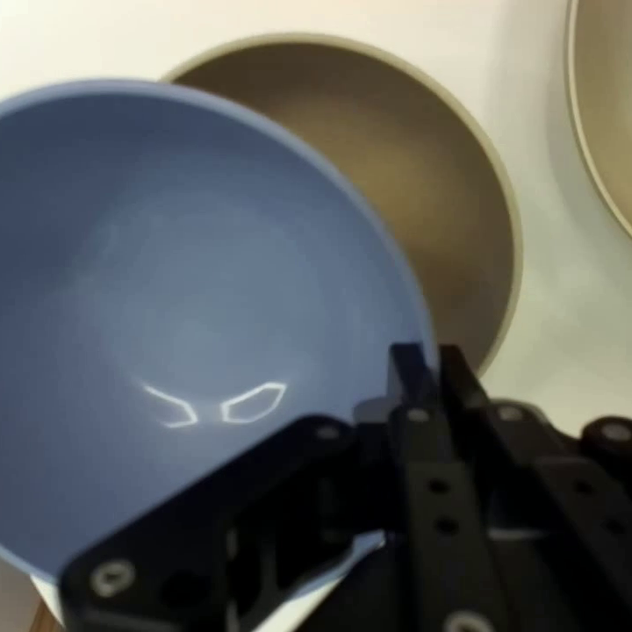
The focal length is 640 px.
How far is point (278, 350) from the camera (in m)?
0.23
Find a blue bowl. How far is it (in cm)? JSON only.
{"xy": [145, 290], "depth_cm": 23.0}
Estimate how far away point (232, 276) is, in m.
0.23
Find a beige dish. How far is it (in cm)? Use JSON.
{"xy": [359, 104], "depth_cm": 23.5}
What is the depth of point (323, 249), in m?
0.21
